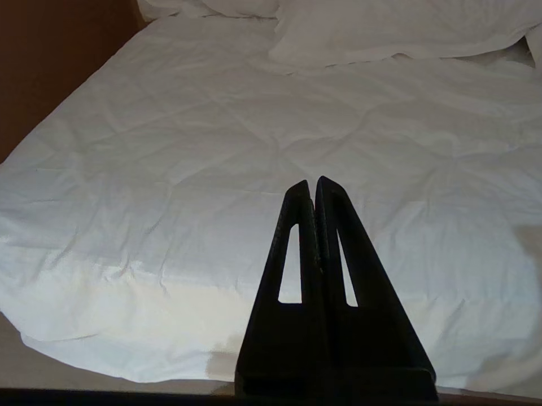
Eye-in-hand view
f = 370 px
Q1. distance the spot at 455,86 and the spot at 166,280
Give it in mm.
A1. 723 millimeters

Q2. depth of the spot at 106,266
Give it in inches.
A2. 21.0 inches

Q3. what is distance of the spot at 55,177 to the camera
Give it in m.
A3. 0.630 meters

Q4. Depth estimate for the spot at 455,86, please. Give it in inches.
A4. 31.6 inches

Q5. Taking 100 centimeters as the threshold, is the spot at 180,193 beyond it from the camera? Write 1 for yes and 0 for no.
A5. 0

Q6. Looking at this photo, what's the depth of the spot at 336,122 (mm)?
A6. 719 millimeters

